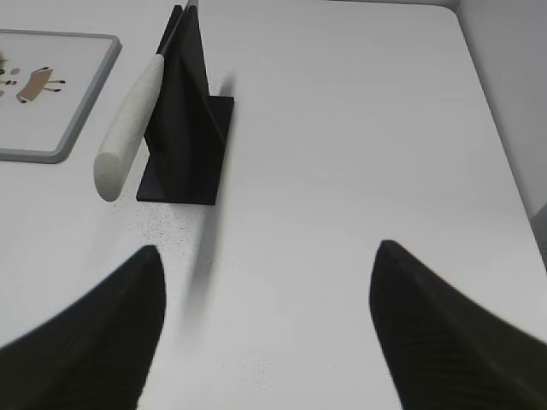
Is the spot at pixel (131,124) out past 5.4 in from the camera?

yes

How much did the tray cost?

The photo doesn't show what the tray cost, so I can't tell.

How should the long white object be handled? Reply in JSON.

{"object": "long white object", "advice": "Grip it gently near its middle and lift it slowly clear of whatever is beside it."}

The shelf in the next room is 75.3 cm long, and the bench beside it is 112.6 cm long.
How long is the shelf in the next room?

The shelf in the next room is 75.3 cm long.

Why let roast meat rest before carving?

Resting lets the juices settle, so less of them run out when the meat is carved.

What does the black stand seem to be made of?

Metal, possibly painted

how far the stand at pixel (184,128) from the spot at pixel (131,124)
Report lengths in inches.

The distance is about 4.8 in.

